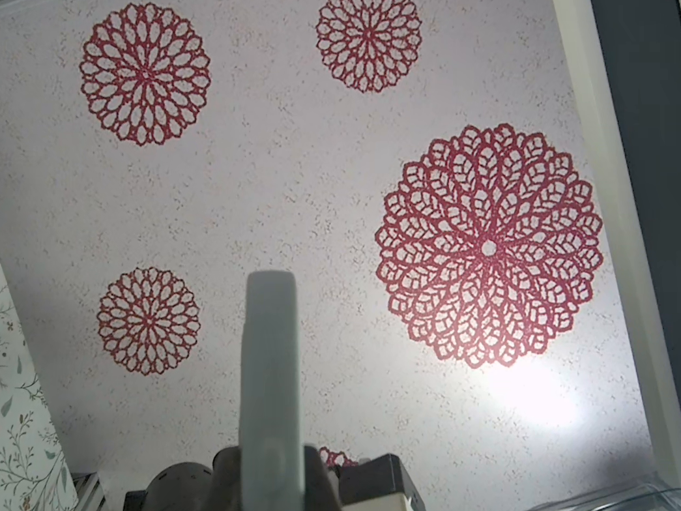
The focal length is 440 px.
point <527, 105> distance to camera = 76.3 cm.
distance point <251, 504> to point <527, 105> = 80.8 cm.
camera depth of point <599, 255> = 82.8 cm.
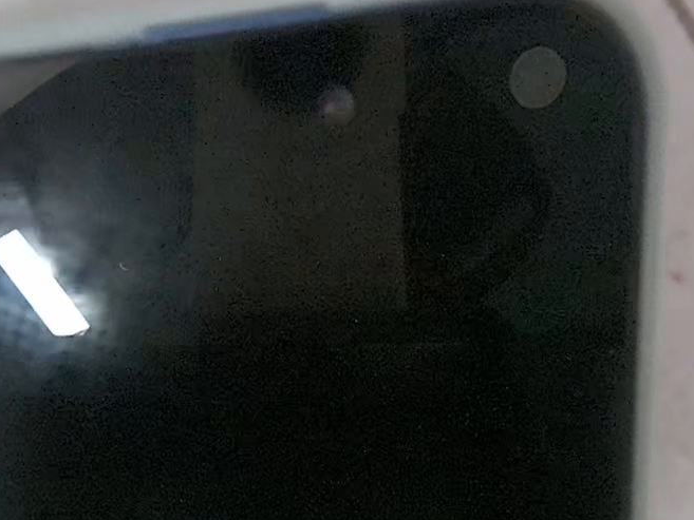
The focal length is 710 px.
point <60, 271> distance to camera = 7.0 cm.
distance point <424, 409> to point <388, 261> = 1.7 cm.
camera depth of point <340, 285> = 7.5 cm.
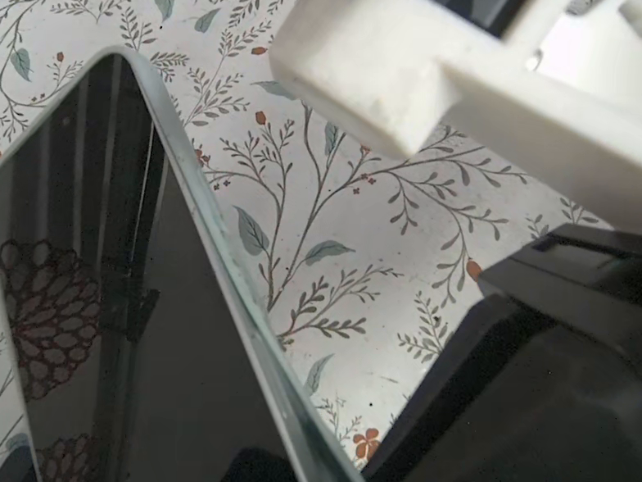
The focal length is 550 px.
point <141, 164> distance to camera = 13.3 cm.
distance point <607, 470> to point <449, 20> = 6.2 cm.
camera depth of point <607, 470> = 8.6 cm.
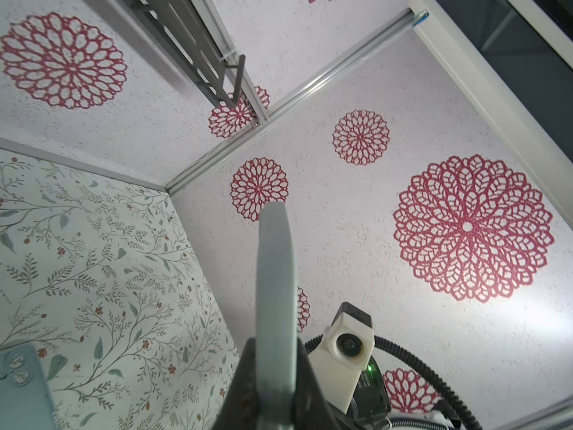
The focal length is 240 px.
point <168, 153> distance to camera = 71.9 cm.
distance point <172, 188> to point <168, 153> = 16.1 cm.
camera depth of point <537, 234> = 67.4 cm.
